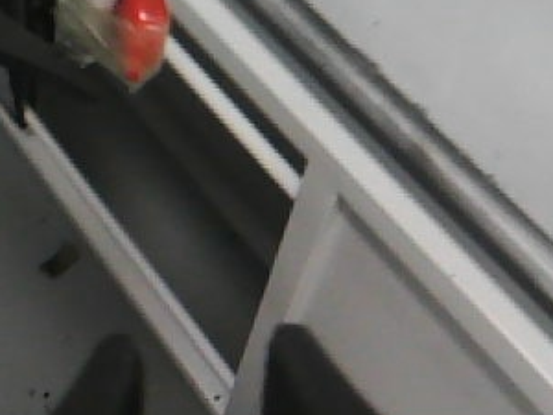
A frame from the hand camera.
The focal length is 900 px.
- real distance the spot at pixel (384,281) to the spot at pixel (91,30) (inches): 8.7
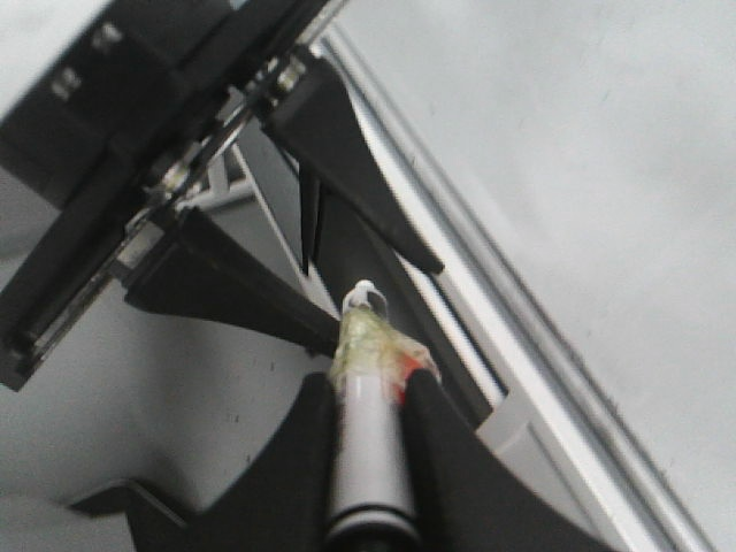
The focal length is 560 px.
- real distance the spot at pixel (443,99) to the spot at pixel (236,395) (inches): 37.8
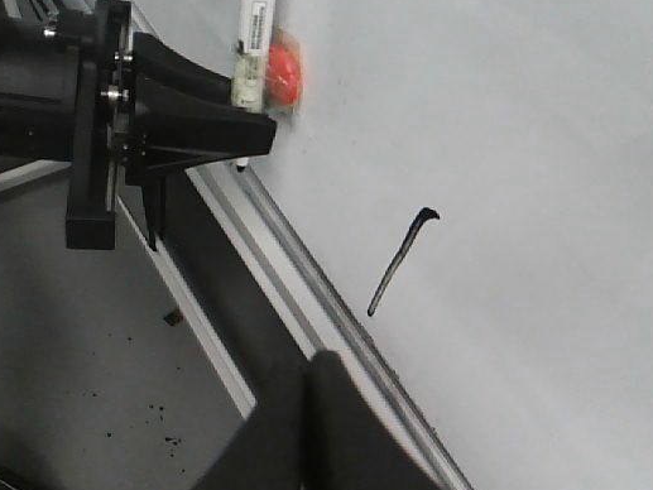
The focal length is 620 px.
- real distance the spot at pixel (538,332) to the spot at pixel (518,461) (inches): 3.1
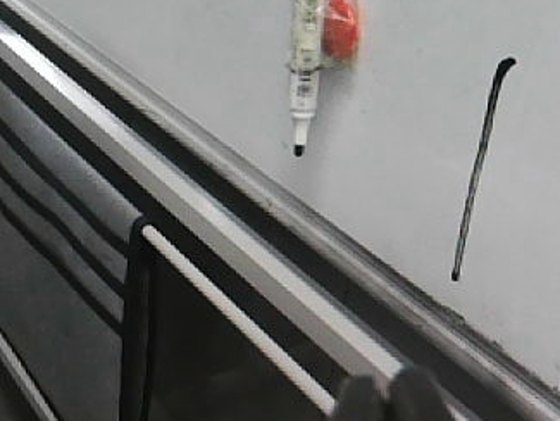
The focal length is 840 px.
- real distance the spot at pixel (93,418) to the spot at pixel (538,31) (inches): 24.3
